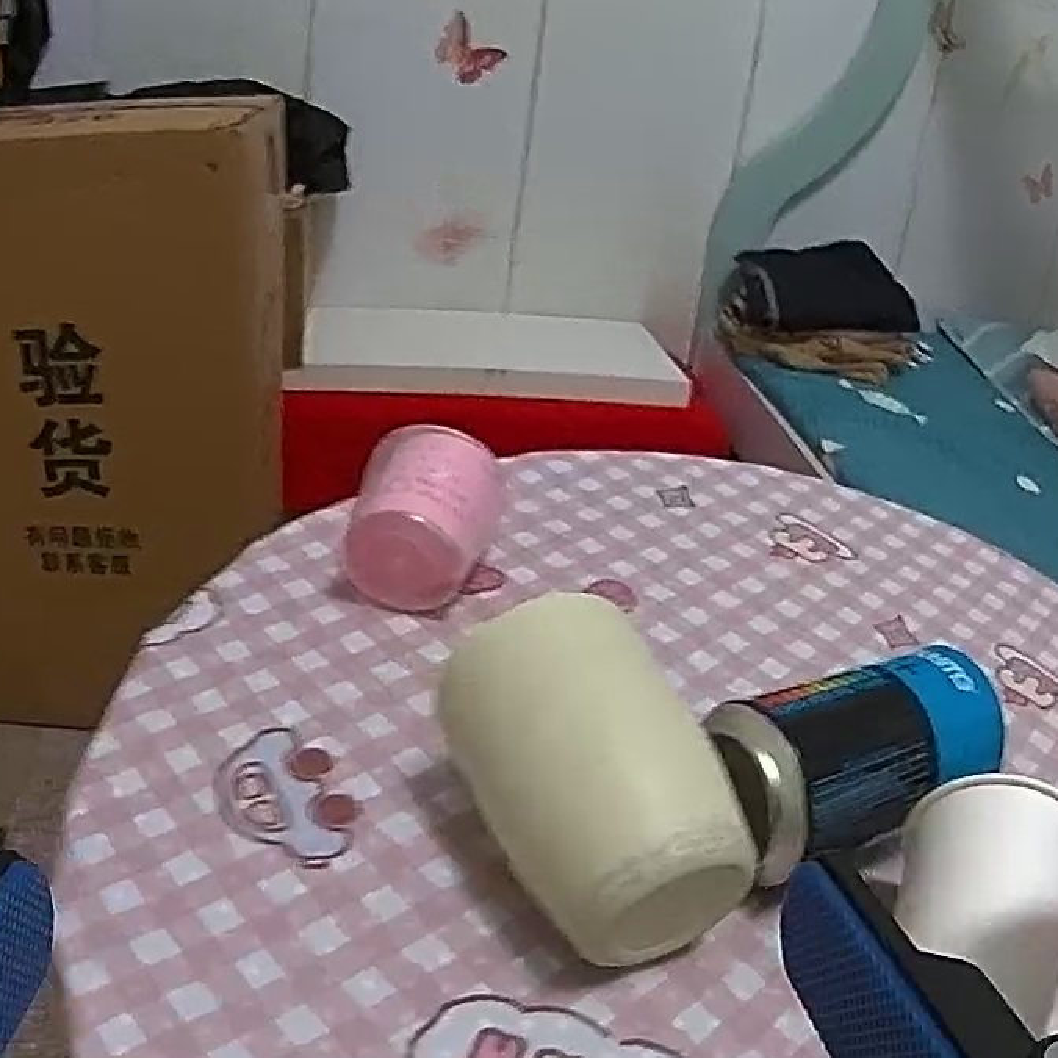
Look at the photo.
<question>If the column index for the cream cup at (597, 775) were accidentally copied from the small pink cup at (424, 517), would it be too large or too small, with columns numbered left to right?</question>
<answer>too small</answer>
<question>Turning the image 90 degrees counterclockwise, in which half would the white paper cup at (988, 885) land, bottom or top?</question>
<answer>top</answer>
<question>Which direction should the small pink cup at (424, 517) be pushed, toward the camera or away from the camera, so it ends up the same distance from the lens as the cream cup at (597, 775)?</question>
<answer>toward the camera</answer>
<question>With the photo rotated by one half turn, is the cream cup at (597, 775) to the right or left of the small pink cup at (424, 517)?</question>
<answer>left</answer>
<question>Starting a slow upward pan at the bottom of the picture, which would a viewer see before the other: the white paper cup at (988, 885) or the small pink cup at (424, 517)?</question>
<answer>the white paper cup</answer>
